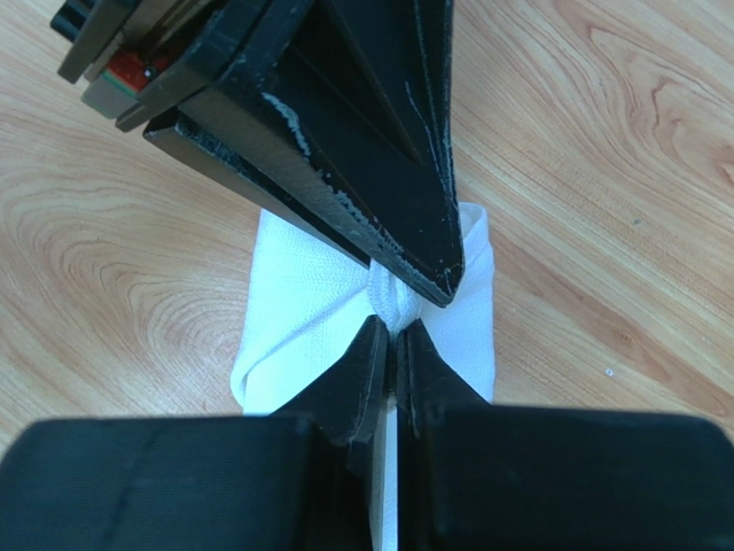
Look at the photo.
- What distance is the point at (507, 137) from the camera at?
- 21.0 cm
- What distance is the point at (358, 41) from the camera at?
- 9.1 cm
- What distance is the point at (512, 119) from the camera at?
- 21.0 cm
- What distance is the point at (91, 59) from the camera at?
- 8.8 cm
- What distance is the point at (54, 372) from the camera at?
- 19.5 cm
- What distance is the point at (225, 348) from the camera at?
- 19.7 cm
